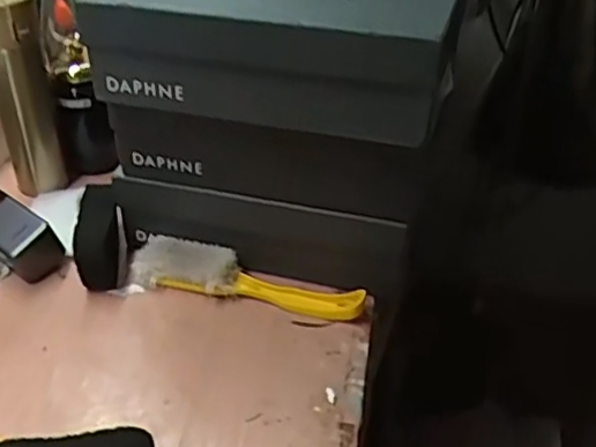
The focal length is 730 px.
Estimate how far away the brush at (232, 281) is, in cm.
73.9
